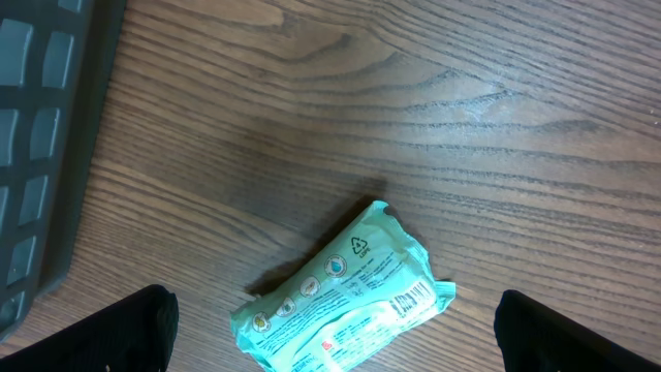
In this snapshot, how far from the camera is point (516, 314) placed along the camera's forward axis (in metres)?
0.086

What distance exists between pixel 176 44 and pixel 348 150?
122 mm

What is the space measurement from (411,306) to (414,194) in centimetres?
6.6

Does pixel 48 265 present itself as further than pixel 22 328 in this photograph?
No

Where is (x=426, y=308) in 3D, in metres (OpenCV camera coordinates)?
(0.055, 0.072, 0.198)

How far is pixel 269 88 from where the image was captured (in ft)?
0.657

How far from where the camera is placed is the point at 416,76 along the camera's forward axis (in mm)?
191

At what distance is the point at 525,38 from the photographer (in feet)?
0.594

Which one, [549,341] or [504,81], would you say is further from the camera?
[504,81]

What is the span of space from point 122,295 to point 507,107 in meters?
0.285

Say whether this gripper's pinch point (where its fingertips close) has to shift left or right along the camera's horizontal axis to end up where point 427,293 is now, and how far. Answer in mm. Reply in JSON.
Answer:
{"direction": "right", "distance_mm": 56}

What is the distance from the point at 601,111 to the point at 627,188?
4.8 centimetres

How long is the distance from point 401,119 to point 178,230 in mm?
163

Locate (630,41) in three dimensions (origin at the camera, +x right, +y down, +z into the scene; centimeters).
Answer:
(15.8, -7.7, 17.6)

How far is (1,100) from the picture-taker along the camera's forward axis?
0.136 m

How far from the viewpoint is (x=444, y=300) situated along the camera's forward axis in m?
0.202

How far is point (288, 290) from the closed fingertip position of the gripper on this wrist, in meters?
0.105

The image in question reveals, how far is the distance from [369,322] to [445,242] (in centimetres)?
6.8

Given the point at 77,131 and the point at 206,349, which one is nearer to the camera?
the point at 77,131

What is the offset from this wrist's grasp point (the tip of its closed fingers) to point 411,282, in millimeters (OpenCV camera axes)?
(46, 22, 98)

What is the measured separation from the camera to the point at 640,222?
0.194 metres

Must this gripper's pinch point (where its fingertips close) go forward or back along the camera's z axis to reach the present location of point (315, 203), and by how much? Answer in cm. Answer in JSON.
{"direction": "forward", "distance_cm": 11.6}

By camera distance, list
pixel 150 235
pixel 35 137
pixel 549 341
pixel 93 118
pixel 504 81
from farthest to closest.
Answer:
pixel 150 235, pixel 93 118, pixel 504 81, pixel 35 137, pixel 549 341

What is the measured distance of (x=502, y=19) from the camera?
0.592ft

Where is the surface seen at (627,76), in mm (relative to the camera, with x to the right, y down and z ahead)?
(160, -60, 180)

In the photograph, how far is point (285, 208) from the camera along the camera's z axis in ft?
0.703

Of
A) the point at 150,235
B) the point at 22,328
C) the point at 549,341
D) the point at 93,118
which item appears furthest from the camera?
the point at 22,328
